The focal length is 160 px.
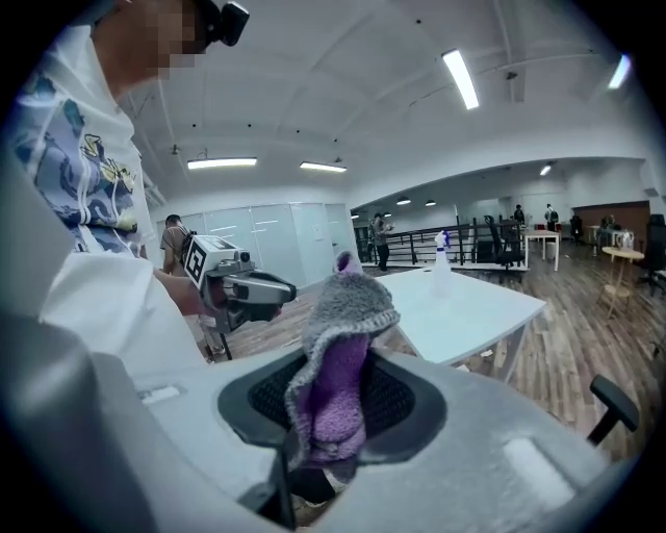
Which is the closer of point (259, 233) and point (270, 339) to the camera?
point (270, 339)

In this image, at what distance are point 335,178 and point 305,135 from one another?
1831mm

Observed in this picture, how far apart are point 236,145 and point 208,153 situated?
1.977 ft

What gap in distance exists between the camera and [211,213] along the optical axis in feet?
8.810

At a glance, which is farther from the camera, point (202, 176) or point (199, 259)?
point (202, 176)

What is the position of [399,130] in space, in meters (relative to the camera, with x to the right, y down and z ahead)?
(1.413, -3.123, 2.759)

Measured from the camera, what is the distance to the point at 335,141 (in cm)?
310.0

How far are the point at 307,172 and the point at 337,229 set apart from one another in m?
1.839

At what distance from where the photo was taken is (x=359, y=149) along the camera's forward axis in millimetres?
3505

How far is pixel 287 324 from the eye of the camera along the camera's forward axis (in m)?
2.096

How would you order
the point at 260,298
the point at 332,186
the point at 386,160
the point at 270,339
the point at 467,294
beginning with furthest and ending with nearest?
the point at 332,186 → the point at 386,160 → the point at 270,339 → the point at 467,294 → the point at 260,298

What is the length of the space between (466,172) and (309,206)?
12.186 feet

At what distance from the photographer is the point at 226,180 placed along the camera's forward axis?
109.68 inches

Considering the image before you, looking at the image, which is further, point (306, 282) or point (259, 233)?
point (306, 282)

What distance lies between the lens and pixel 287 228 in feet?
12.100

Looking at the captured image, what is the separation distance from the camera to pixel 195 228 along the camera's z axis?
2.505m

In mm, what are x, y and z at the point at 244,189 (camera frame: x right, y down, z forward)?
(-2091, -1767, 3041)

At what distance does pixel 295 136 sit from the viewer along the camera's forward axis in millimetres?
2682

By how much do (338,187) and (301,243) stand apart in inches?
85.60

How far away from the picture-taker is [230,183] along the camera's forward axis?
2.849 meters

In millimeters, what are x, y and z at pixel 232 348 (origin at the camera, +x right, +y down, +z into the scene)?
(-1293, 995, 1624)

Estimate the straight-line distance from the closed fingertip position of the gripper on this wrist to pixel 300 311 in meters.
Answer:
2.518

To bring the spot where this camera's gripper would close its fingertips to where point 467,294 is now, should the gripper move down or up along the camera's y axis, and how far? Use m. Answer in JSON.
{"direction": "down", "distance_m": 0.061}

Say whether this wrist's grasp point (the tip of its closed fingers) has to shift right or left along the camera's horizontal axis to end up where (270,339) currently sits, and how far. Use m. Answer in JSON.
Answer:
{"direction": "left", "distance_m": 0.803}

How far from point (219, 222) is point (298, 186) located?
212.1cm

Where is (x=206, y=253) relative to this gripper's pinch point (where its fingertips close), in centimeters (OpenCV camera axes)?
(-17.8, -7.4, 7.9)

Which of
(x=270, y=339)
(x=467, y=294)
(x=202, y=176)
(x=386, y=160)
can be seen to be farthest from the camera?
(x=386, y=160)
